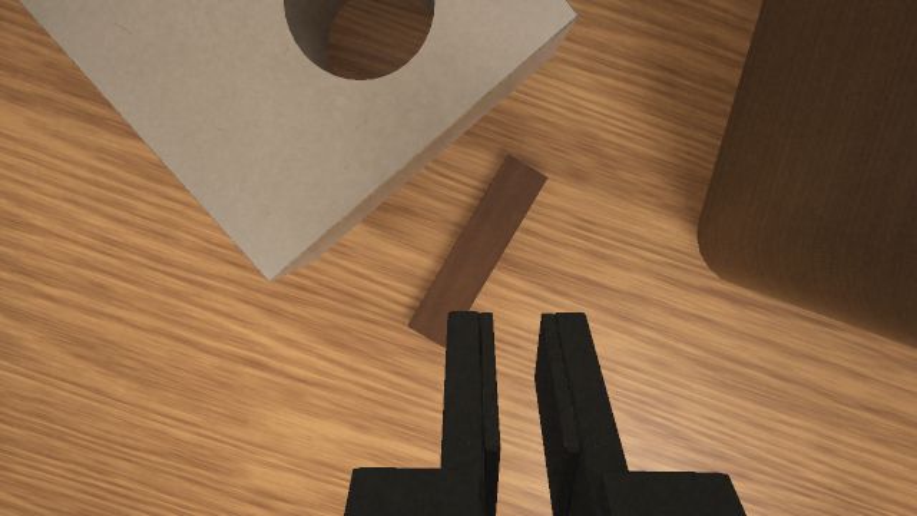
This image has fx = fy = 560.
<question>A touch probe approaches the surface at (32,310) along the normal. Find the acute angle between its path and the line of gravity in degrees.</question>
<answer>0</answer>
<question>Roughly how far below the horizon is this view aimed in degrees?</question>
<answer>83</answer>
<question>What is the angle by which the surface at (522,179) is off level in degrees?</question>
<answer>0</answer>
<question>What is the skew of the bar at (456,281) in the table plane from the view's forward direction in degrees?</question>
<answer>27</answer>
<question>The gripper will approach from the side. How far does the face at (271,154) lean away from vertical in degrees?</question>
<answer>90</answer>
